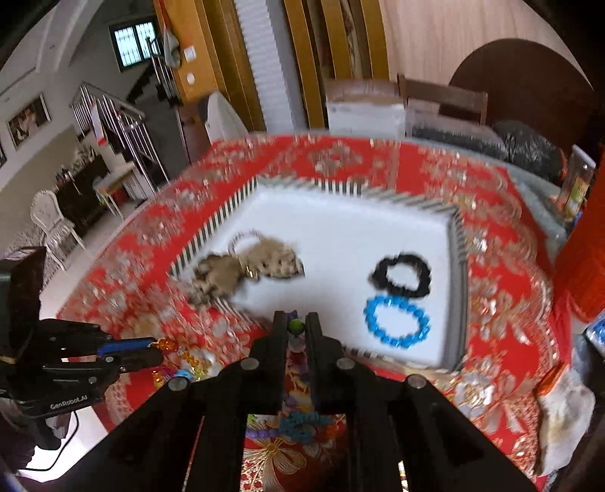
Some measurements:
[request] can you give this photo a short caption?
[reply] A robot gripper works beside a white tray of bracelets and hair ties on a red patterned tablecloth.
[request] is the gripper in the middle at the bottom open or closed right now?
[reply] mostly closed
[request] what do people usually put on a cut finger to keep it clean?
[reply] a bandage
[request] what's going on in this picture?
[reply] black robot grippers are over a table with a shiny red and gold cloth, where a white tray with a striped rim holds a few bracelets and hair ties, with a staircase and chairs in the background.
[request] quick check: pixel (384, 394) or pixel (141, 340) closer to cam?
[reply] Pixel (384, 394) sits closer.
